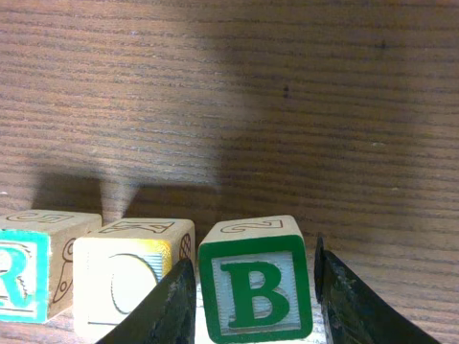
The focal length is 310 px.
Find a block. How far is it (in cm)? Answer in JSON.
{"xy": [253, 263], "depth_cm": 8.4}
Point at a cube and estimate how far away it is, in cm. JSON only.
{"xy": [127, 254], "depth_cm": 8.8}
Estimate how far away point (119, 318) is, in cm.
8.8
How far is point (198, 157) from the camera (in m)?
0.117
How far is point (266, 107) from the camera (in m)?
0.115
